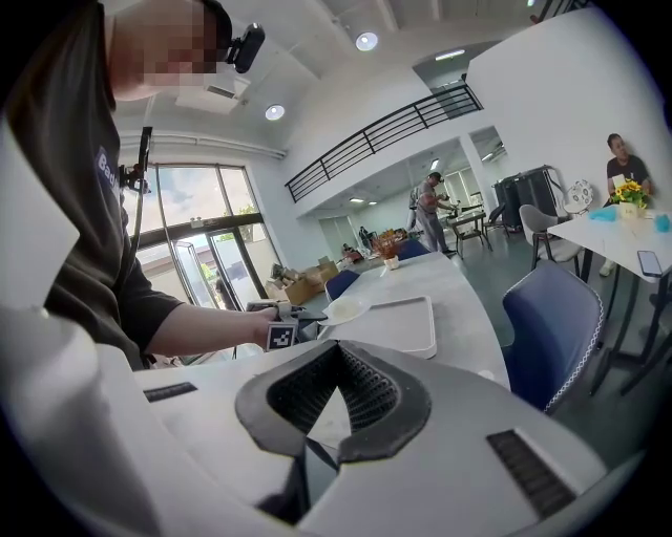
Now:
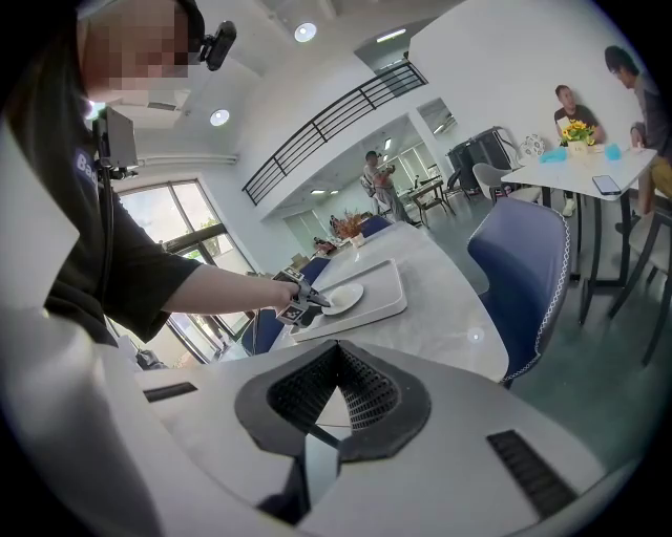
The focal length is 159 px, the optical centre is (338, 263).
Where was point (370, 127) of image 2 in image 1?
[419, 145]
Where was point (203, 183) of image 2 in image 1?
[249, 171]
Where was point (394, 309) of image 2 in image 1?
[423, 355]
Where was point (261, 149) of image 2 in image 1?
[310, 149]
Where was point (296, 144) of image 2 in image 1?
[344, 150]
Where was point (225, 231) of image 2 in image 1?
[261, 221]
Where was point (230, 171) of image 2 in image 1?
[277, 165]
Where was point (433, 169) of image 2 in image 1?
[475, 197]
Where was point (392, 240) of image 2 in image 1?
[427, 272]
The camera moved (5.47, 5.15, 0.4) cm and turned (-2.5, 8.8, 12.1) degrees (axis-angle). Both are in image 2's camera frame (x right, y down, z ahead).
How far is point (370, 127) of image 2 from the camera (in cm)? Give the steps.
Same point in image 1: (419, 145)
Lens distortion: too large to triangulate
Depth by eye ≈ 306.4 cm
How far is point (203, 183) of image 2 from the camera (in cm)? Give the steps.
Same point in image 1: (249, 171)
Lens distortion: too large to triangulate
Depth by eye ≈ 338.1 cm
